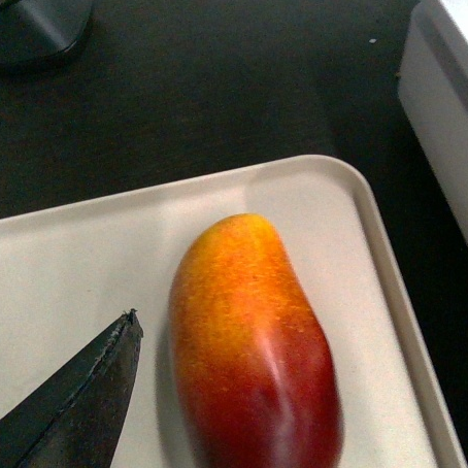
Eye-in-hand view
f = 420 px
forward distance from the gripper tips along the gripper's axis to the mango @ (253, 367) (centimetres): 2.0
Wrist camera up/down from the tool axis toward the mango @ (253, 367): down
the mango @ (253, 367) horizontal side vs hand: left
